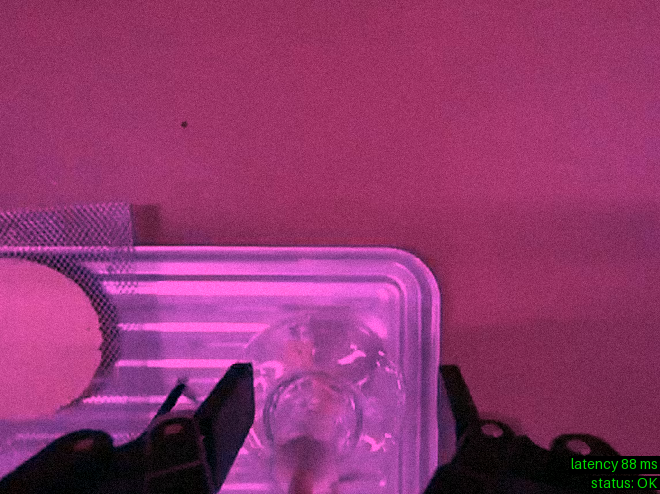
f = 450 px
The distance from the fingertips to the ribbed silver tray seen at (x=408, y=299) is 3 in.
